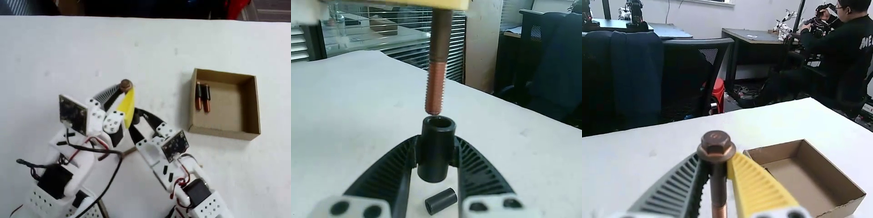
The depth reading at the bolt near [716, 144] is 0.106 m.
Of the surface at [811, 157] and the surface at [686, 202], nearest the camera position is the surface at [686, 202].
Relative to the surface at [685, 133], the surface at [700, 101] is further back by 0.377 m.
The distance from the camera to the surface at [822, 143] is 0.590 m.
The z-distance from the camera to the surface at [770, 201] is 0.078 m.
